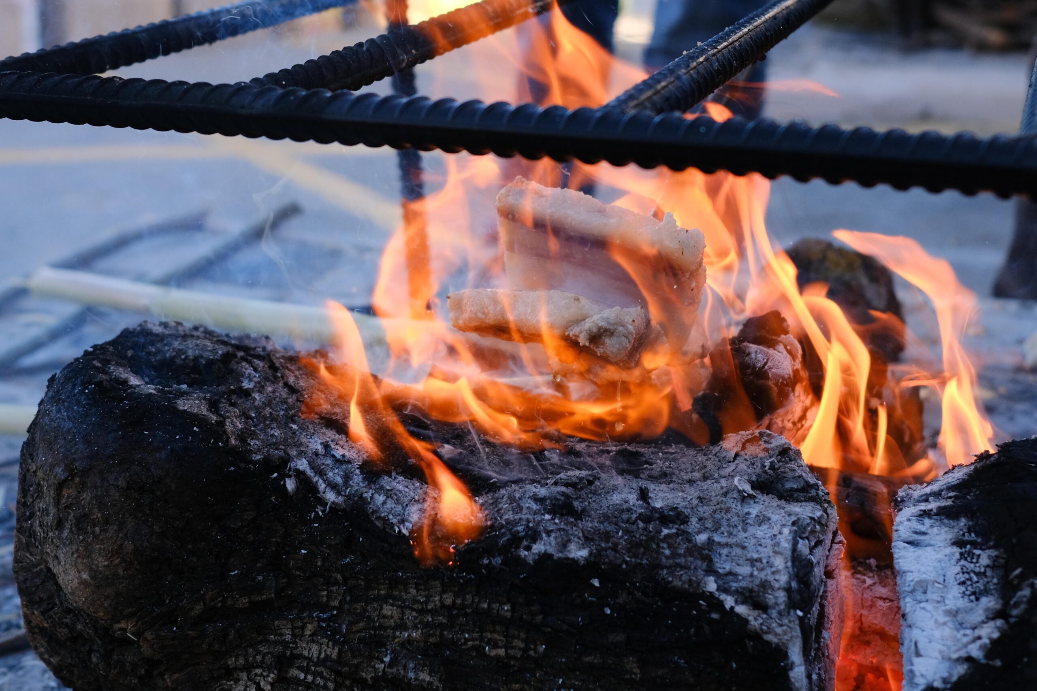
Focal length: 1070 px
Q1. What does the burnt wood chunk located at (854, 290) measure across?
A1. Around 72 millimetres.

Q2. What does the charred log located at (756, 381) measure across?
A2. Around 53 millimetres.

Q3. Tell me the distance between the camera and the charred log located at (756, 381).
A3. Around 401 millimetres.

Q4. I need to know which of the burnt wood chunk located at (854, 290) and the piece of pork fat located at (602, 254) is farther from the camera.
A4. The burnt wood chunk.

